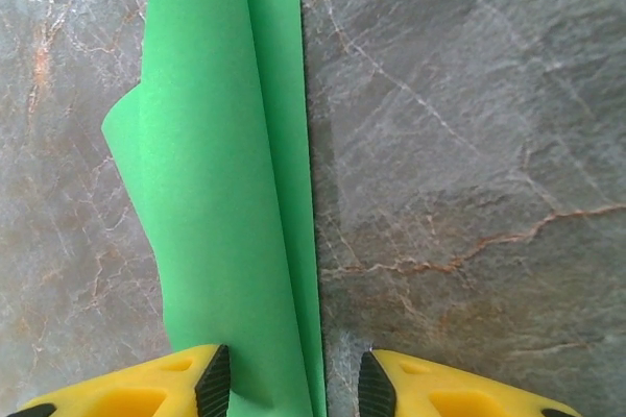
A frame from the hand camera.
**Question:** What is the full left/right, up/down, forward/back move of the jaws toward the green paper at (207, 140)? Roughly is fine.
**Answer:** 2 cm left / 5 cm up / 1 cm forward.

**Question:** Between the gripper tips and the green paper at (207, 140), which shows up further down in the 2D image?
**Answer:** The gripper tips.

